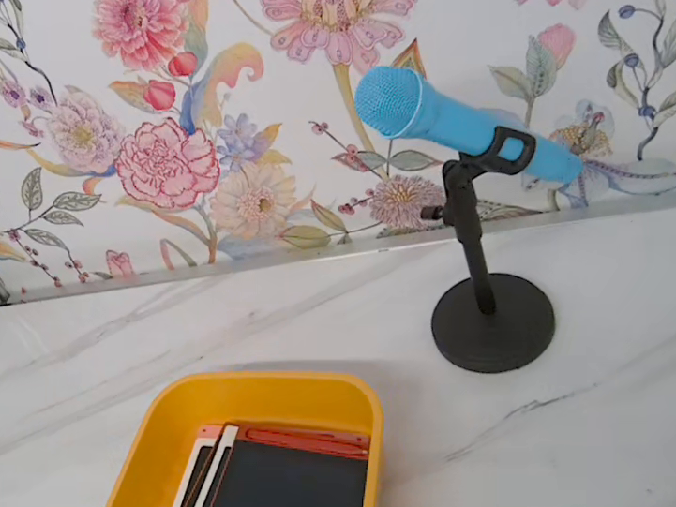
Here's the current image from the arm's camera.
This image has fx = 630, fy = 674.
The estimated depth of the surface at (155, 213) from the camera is 86.5 centimeters.
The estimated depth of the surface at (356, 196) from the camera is 80.4 centimeters.
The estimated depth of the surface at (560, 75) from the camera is 68.4 centimeters.
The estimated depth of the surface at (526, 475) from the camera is 56.4 centimeters.
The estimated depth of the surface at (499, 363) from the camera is 63.2 centimeters.
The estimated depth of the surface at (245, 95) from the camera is 73.0 centimeters.
